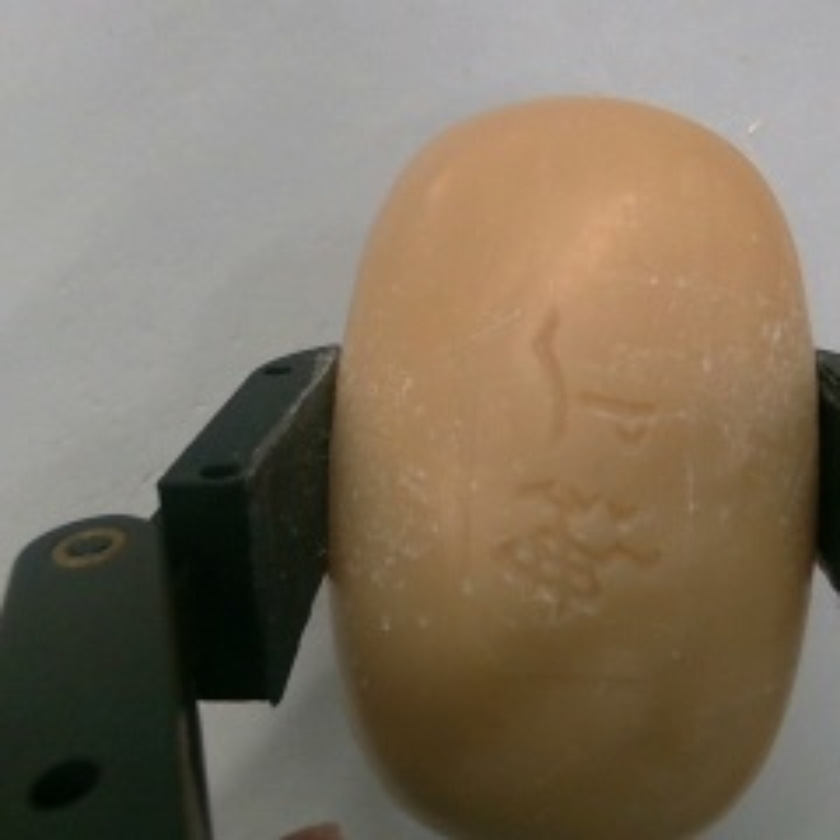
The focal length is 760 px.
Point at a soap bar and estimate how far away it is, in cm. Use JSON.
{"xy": [575, 414], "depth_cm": 8.1}
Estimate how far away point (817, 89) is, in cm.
14.7
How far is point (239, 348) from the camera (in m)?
0.135
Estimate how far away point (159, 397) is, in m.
0.134
